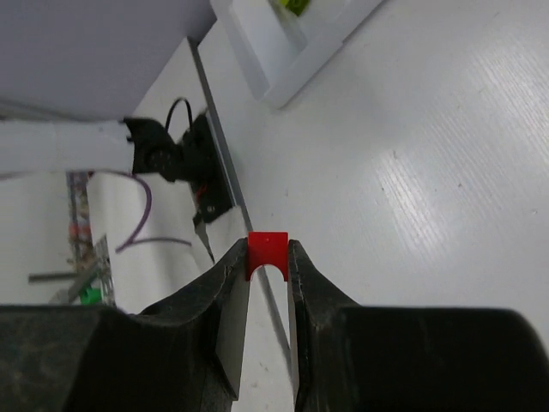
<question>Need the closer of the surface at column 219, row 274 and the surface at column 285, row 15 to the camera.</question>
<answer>The surface at column 219, row 274</answer>
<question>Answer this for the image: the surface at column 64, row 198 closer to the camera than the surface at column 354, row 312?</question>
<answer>No</answer>
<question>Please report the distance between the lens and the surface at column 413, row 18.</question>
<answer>369 millimeters</answer>
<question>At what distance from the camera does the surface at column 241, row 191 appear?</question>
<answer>542 millimeters</answer>
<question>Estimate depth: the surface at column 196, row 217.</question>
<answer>615 millimeters</answer>
